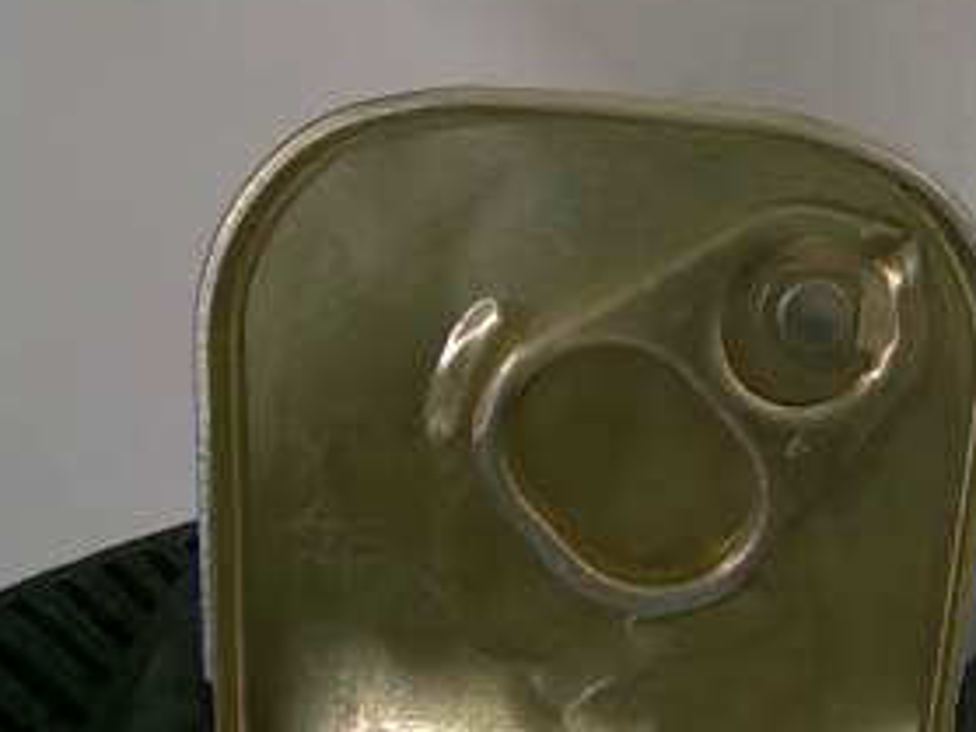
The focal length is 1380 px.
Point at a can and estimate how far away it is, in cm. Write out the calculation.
Pixel: (610, 401)
Edges: (215, 691), (953, 691)
Apparent size = 953 − 215 = 738 px
Actual size ≈ 5.2 cm
Distance = focal length × actual size / apparent size = 1380 × 5.2 / 738 = 9.7 cm
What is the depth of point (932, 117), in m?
0.239
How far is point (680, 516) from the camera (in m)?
0.096
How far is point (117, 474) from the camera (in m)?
0.244
